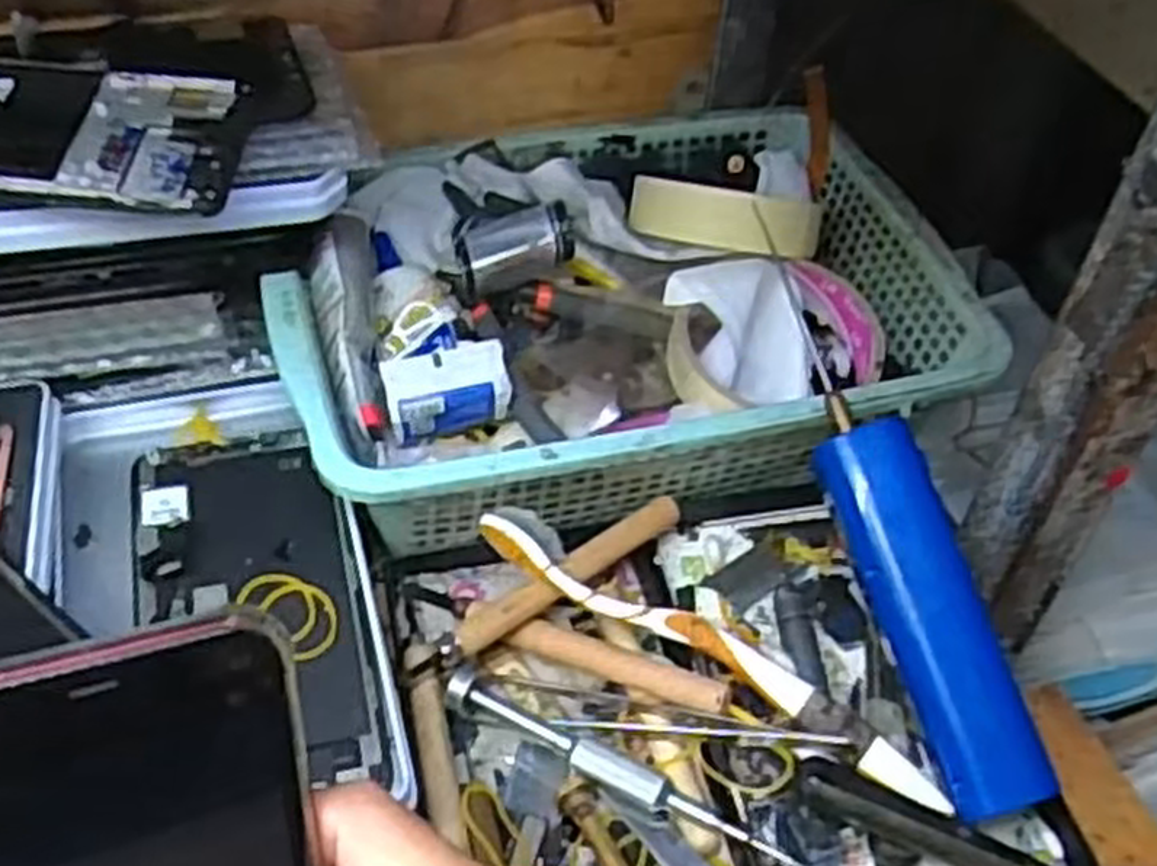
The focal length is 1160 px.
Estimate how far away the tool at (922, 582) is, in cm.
40.2
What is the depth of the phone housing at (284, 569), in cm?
40.0
